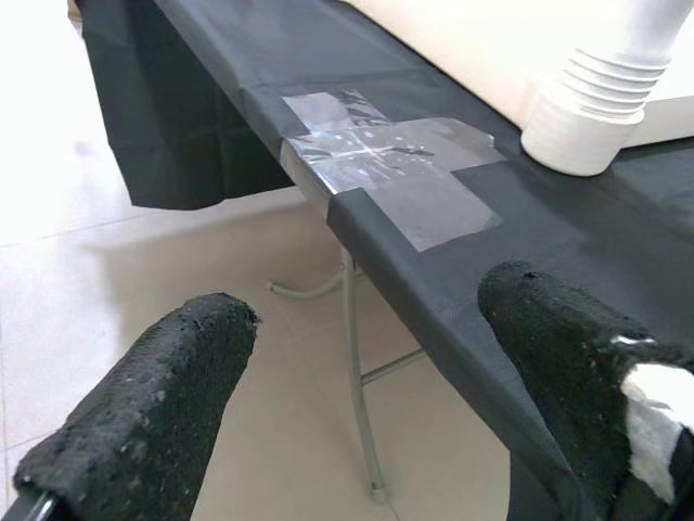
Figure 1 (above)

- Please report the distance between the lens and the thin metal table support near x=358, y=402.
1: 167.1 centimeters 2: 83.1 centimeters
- 2
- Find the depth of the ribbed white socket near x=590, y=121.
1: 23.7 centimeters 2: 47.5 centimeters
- 1
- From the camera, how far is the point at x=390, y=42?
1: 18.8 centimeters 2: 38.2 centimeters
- 2
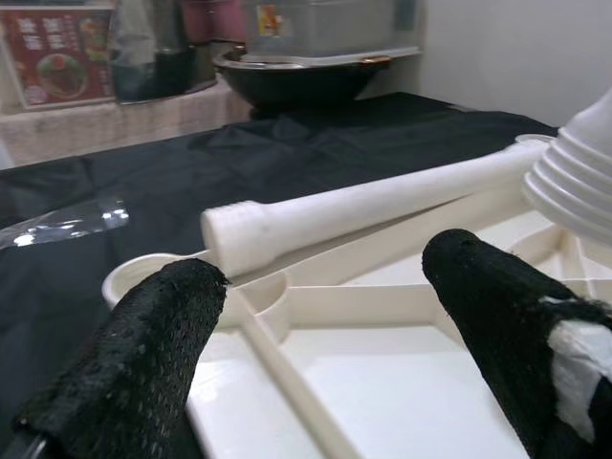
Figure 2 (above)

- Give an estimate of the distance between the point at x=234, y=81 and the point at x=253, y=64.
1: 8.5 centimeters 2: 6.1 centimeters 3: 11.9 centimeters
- 2
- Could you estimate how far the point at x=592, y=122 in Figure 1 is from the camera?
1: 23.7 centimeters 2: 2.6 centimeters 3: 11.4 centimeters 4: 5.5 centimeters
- 1
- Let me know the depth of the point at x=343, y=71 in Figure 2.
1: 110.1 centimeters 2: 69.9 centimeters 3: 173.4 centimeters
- 2
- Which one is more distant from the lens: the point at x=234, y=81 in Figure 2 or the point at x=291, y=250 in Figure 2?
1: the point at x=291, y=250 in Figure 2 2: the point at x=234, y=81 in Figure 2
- 2
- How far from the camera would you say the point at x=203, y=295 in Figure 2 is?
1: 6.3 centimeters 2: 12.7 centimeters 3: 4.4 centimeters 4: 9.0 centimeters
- 4
